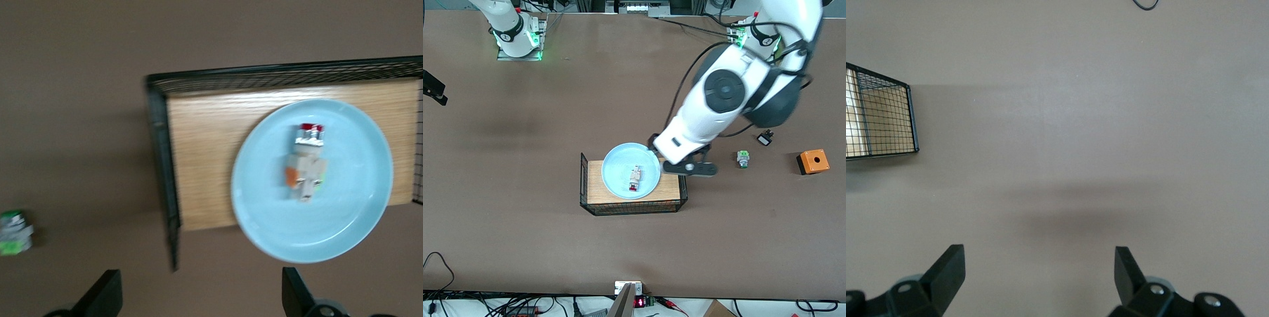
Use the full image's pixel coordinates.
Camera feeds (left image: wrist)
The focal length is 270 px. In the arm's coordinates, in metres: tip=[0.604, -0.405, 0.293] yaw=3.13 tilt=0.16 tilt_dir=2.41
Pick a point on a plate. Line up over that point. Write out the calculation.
Plate: pixel (344, 218)
Where the gripper would land: (195, 202)
Gap right in the image ≈ 0.181 m
Gap up in the image ≈ -0.032 m
Image right, in the arm's axes = (cos(yaw), sin(yaw)) = (cos(3.13), sin(3.13)) = (-1.000, 0.012)
Image up, in the arm's axes = (-sin(yaw), cos(yaw)) = (-0.012, -1.000)
Move = gap right · image right + gap up · image up = 0.181 · (-1.000, 0.012) + (-0.032) · (-0.012, -1.000) = (-0.181, 0.034) m
New position = tip + move = (0.604, -0.405) + (-0.181, 0.034) = (0.423, -0.371) m
Length of the move = √((-0.181)² + 0.034²) = 0.184 m
Lined up already (within 0.02 m)? 0.184 ≥ 0.02, so no
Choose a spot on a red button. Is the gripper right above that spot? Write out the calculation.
Red button: pixel (311, 127)
Where the gripper would land: (195, 202)
Gap right in the image ≈ 0.130 m
Gap up in the image ≈ 0.081 m
Image right, in the arm's axes = (cos(yaw), sin(yaw)) = (cos(3.13), sin(3.13)) = (-1.000, 0.012)
Image up, in the arm's axes = (-sin(yaw), cos(yaw)) = (-0.012, -1.000)
Move = gap right · image right + gap up · image up = 0.130 · (-1.000, 0.012) + 0.081 · (-0.012, -1.000) = (-0.131, -0.079) m
New position = tip + move = (0.604, -0.405) + (-0.131, -0.079) = (0.473, -0.484) m
Length of the move = √((-0.131)² + (-0.079)²) = 0.153 m
Lined up (within 0.02 m)? 0.153 ≥ 0.02, so no
